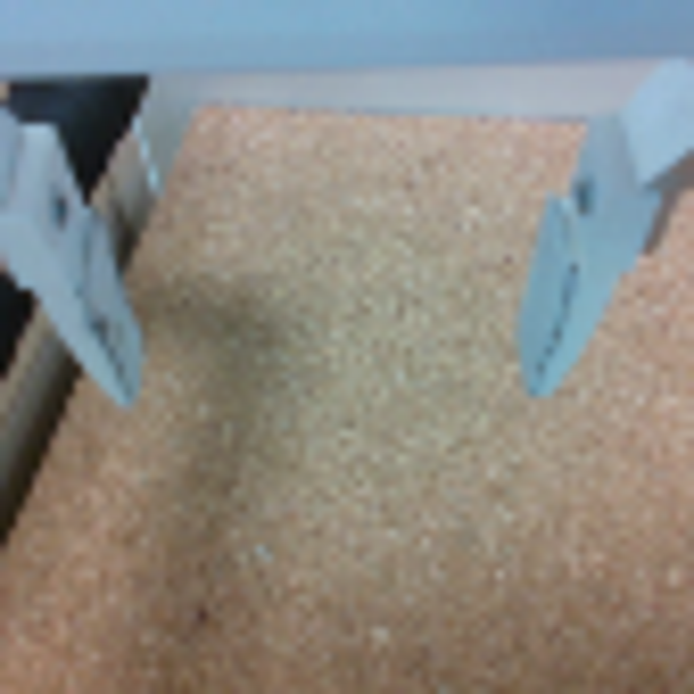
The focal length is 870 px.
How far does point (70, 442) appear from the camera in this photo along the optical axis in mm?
351

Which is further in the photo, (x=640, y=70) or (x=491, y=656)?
(x=640, y=70)

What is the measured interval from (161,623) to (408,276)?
181mm

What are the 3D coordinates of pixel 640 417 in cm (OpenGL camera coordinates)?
(11.2, -2.7, -34.2)

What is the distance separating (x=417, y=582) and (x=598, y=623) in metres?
0.062

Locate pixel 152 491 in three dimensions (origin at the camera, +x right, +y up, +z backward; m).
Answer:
(-0.078, -0.055, -0.336)

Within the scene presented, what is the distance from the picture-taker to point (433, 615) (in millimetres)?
301

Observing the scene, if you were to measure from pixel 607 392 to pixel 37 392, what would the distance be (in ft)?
0.777

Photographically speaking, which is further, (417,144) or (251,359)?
(417,144)

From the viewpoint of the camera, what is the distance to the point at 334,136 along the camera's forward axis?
454mm

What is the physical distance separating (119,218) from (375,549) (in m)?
0.227

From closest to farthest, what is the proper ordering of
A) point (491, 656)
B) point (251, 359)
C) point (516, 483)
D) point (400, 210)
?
point (491, 656) < point (516, 483) < point (251, 359) < point (400, 210)

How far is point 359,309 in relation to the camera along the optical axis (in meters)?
0.383

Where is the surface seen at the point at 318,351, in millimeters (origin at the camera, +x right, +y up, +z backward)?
(-16, -1, -371)

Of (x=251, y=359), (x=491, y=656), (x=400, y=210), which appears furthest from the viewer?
(x=400, y=210)

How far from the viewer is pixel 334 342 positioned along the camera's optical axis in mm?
373

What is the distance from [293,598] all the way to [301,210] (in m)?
0.193

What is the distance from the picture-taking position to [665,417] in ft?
1.120

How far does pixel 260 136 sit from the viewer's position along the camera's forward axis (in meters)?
0.458

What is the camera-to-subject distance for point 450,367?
14.25 inches

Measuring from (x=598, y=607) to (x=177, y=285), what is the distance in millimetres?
225

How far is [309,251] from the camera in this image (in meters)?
0.405
